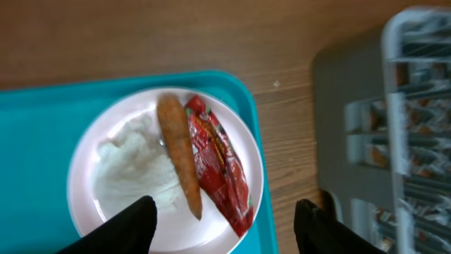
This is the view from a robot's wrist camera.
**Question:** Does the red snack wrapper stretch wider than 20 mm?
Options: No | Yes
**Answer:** Yes

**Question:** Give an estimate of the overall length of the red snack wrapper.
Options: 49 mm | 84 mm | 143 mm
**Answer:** 143 mm

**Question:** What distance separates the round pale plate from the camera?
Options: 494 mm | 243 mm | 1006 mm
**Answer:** 243 mm

